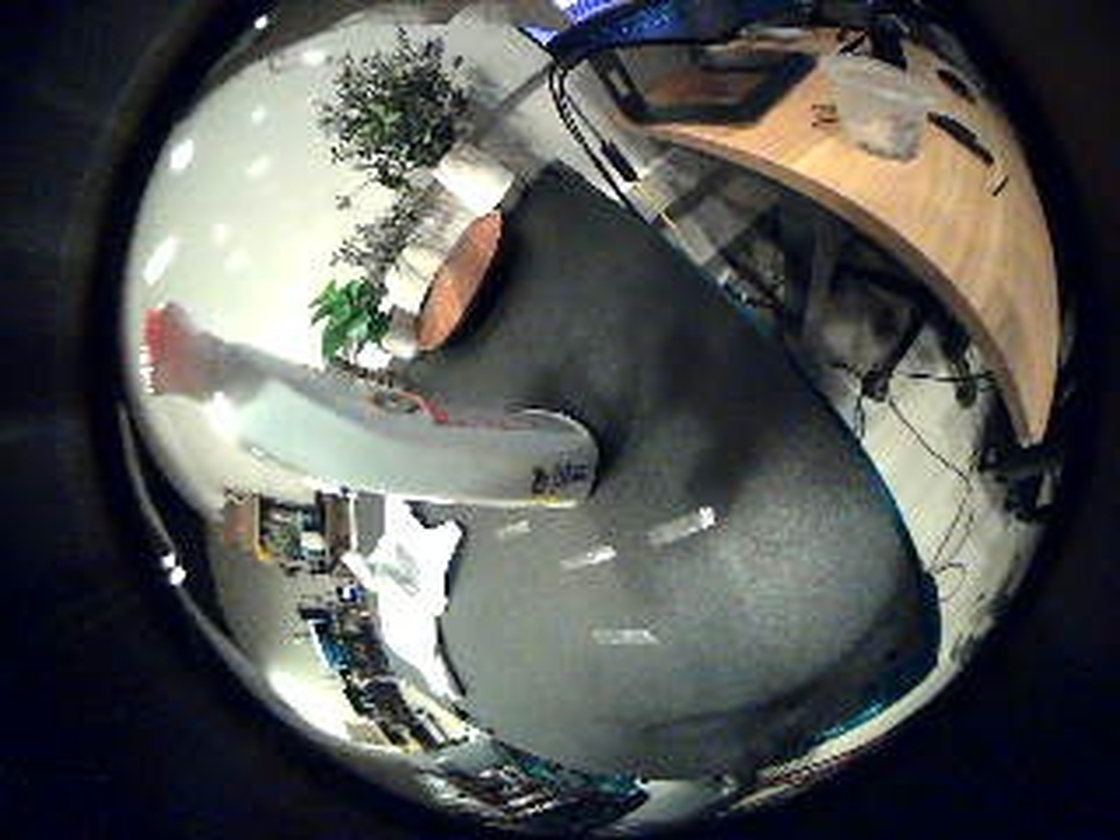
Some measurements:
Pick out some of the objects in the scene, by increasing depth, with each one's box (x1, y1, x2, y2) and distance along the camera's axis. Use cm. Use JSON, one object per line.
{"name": "brown round lid", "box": [416, 210, 504, 350], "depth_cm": 36.4}
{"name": "white plant pot", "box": [434, 144, 514, 217], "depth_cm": 36.8}
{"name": "white plant pot", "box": [382, 308, 416, 360], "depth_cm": 41.5}
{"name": "white plant pot", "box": [396, 242, 452, 284], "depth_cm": 45.7}
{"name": "white plant pot", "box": [385, 259, 434, 315], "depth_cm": 48.5}
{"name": "white plant pot", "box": [413, 189, 476, 256], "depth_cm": 50.6}

